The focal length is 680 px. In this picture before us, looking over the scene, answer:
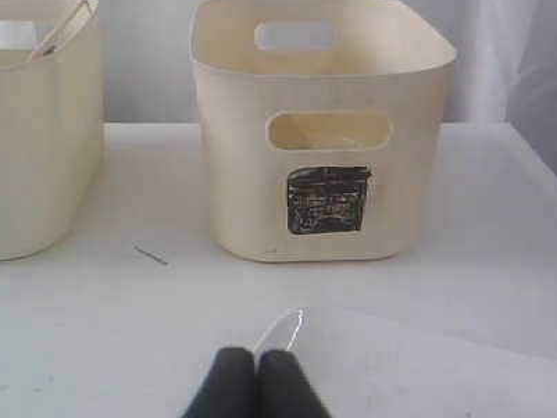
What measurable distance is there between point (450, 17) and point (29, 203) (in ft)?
1.594

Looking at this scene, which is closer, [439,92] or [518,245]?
[439,92]

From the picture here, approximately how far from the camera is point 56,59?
1.442 feet

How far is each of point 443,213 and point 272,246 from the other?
0.153m

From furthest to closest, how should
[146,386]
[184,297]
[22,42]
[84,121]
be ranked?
[22,42]
[84,121]
[184,297]
[146,386]

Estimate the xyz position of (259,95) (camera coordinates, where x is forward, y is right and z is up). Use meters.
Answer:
(0.391, -0.011, 0.065)

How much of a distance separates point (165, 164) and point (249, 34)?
0.139 metres

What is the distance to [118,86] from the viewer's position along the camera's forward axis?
75.9 cm

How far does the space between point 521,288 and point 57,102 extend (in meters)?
0.329

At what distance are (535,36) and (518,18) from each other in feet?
0.079

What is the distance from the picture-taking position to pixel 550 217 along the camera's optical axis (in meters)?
0.534

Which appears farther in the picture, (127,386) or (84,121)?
(84,121)

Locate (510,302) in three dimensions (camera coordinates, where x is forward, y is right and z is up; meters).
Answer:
(0.441, 0.146, -0.059)

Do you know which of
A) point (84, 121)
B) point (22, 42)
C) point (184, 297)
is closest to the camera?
point (184, 297)

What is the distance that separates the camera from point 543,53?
2.290ft

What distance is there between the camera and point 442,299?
442mm

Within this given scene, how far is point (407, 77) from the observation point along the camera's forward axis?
1.273ft

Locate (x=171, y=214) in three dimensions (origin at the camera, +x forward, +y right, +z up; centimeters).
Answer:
(53.4, -8.4, -0.4)

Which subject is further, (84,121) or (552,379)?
(84,121)

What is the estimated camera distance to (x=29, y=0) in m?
0.615

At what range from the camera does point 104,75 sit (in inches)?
29.65

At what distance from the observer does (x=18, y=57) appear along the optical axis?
2.073ft

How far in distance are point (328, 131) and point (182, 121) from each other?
13.09 inches
